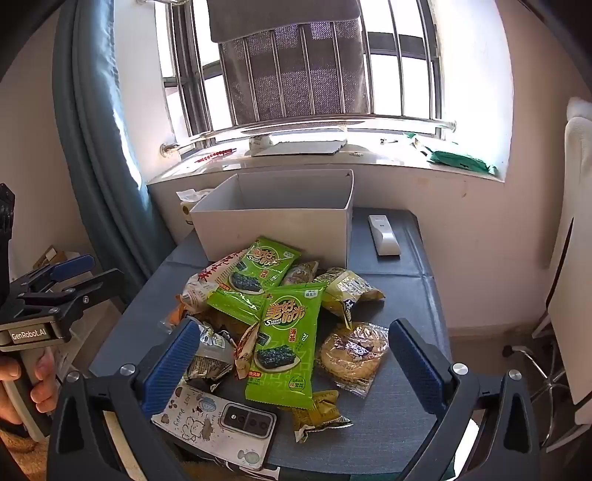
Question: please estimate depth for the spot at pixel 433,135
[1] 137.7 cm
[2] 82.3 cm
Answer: [2]

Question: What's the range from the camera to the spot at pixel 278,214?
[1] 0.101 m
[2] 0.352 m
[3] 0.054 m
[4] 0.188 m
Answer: [2]

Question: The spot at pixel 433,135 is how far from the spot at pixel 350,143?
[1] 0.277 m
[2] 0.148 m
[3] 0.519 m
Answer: [3]

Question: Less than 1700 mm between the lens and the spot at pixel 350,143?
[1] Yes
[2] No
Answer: [1]

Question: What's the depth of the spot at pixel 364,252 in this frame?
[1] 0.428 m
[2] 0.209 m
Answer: [1]

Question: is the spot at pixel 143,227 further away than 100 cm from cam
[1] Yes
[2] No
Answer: [2]

